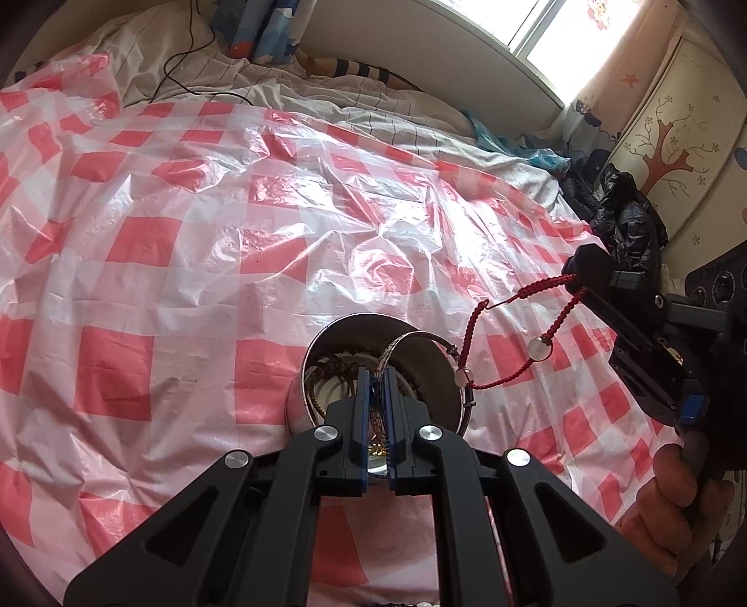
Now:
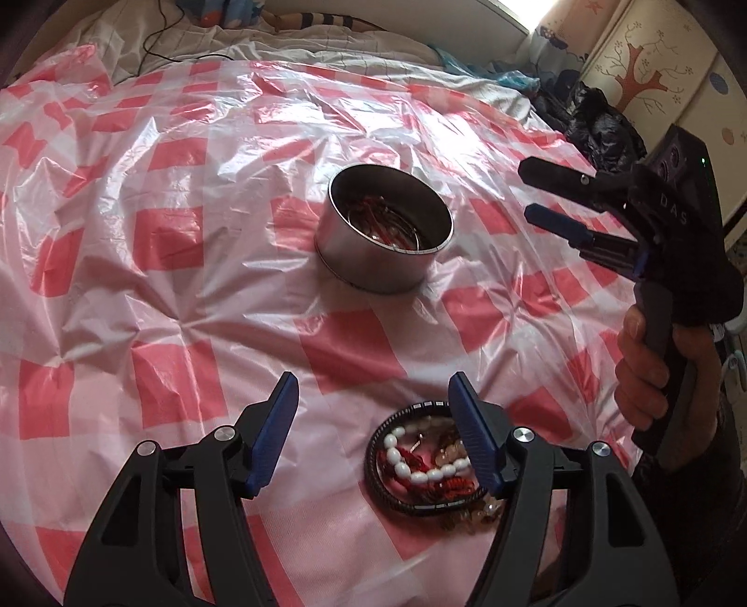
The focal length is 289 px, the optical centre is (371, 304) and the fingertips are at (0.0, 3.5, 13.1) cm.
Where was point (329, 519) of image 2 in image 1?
out of view
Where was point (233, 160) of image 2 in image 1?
[203, 267]
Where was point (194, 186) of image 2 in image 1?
[150, 301]
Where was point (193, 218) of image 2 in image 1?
[142, 354]
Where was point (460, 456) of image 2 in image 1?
out of view
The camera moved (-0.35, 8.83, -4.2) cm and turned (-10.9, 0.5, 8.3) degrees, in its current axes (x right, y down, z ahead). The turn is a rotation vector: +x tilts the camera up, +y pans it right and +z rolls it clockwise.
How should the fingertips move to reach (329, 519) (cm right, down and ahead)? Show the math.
Same point in image 1: out of view, so can't triangulate
Depth by eye ≈ 11.1 cm
Right of the camera ≈ -2.0 cm
Down from the camera ≈ 10.6 cm
Offset = (right, down, depth) - fingertips = (-2.0, 10.6, 11.1) - (0.0, 3.5, 13.1) = (-2.0, 7.1, -2.0) cm
Is that point where the fingertips would close? no
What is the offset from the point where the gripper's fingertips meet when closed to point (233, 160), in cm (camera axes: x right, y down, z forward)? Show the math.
Same point in image 1: (203, 267)
Lens distortion: too large to triangulate
Depth by eye ≈ 21.9 cm
Right of the camera ≈ -12.6 cm
Down from the camera ≈ -13.1 cm
Offset = (right, down, depth) - fingertips = (-12.6, -13.1, 21.9) - (0.0, 3.5, 13.1) = (-12.6, -16.6, 8.8) cm
Is that point where the fingertips would close? no
